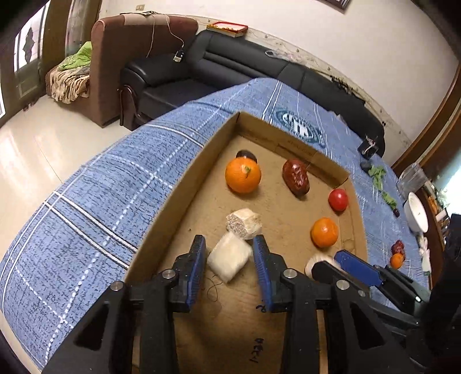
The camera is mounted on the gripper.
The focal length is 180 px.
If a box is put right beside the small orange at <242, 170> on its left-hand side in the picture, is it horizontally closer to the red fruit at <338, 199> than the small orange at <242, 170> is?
no
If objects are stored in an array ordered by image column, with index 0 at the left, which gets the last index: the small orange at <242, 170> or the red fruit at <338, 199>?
the red fruit
